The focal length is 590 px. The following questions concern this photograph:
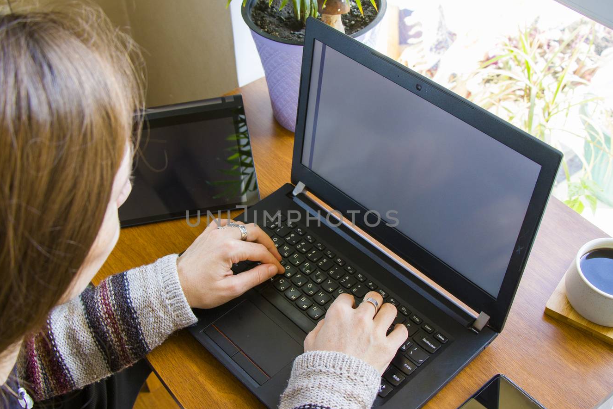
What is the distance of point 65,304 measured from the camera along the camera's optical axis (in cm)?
70

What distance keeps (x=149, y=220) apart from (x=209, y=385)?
0.96ft

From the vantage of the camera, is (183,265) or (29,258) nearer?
(29,258)

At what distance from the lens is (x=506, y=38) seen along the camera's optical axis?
1.17 meters

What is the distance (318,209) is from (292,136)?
8.0 inches

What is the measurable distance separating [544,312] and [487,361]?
0.11 metres

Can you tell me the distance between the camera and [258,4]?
0.98 meters

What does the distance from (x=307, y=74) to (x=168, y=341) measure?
14.9 inches

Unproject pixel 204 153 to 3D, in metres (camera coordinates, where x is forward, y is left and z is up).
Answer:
(0.85, 0.15, 0.07)

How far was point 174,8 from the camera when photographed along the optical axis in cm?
141

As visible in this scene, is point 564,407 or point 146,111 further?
point 146,111

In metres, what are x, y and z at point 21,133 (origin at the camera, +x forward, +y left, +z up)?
(0.39, 0.19, 0.05)

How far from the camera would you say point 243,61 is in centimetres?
130

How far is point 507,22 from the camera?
3.77 feet

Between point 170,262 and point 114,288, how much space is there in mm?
74

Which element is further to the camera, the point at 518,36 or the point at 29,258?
the point at 518,36

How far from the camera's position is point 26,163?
40cm

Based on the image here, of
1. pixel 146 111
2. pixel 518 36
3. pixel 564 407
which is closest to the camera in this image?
pixel 564 407

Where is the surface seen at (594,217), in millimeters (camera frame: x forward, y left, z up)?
(1181, -565, -25)

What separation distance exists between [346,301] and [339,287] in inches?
2.0

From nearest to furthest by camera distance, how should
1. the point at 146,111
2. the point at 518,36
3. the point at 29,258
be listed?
1. the point at 29,258
2. the point at 146,111
3. the point at 518,36

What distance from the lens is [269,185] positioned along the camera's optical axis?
92cm

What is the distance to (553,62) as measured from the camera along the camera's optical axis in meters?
1.12
